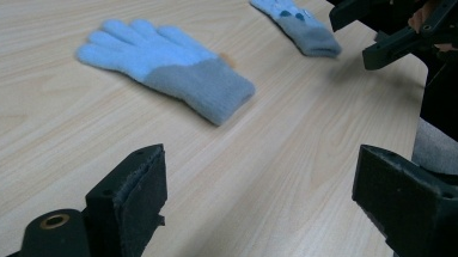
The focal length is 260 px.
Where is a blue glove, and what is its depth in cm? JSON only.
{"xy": [156, 54], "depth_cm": 20.5}
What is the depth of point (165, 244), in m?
0.136
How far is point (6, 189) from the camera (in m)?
0.129
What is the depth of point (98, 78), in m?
0.188
